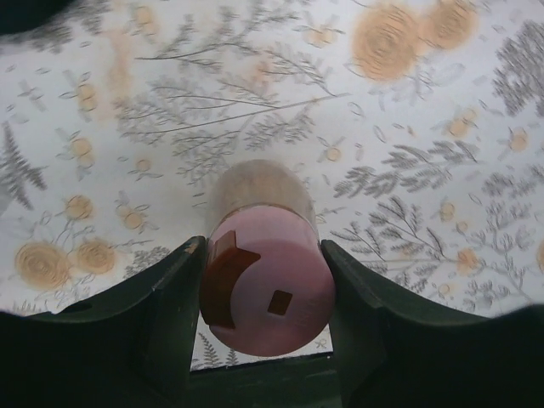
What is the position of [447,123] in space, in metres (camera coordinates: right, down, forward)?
(0.127, -0.058, 0.230)

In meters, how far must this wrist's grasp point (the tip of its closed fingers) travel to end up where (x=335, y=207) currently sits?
0.110

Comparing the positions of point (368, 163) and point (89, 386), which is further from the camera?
point (368, 163)

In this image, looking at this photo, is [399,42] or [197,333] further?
[197,333]

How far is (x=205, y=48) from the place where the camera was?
20.9 cm

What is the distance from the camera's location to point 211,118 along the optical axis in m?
0.222

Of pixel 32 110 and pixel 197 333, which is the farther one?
pixel 197 333

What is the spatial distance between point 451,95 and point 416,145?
0.129 feet

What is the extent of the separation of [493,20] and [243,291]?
0.771ft

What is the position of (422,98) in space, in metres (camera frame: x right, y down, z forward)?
(0.106, -0.074, 0.224)

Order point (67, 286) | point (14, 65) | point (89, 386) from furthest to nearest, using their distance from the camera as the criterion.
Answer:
point (67, 286) → point (14, 65) → point (89, 386)

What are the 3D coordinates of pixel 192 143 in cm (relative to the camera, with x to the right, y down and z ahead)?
(-4.9, -4.3, 22.6)

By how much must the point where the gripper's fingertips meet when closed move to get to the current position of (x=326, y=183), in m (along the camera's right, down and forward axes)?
(0.045, -0.035, 0.090)

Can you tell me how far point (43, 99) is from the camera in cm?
21.4

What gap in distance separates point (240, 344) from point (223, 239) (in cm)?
4.0

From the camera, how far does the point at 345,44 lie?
0.212 metres

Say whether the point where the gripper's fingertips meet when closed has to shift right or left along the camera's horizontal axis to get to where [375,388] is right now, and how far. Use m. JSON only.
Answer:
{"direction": "right", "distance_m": 0.027}

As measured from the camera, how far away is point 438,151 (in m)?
0.236

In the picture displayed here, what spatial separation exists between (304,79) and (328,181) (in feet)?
0.234

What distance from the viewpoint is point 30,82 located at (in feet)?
0.689

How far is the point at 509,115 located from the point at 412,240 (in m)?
0.110

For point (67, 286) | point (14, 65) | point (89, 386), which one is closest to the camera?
point (89, 386)

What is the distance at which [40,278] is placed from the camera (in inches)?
9.89

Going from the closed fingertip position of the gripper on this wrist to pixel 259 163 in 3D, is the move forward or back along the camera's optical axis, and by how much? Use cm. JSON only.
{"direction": "forward", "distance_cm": 7.1}

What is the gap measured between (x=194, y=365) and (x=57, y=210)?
0.544ft

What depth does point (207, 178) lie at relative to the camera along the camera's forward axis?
0.234m

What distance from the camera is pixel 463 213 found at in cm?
25.1
